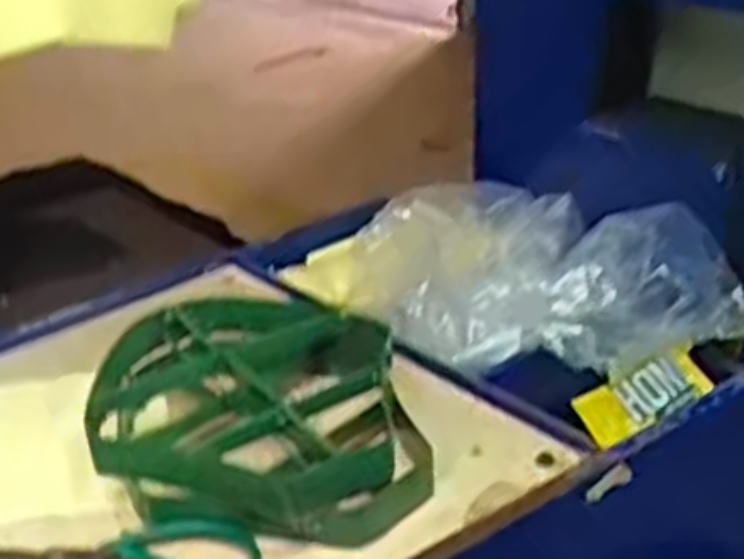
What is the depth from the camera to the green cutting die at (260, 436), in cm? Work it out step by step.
Opposite edges: (88, 447), (431, 449)
Real size across the line of sight ≈ 22.3 cm
Apparent size = √((431 - 88)² + (449 - 447)²) = 343 px
Focal length ≈ 1120 px
Depth = focal length × real size / apparent size = 1120 × 22.3 / 343 = 72.8 cm
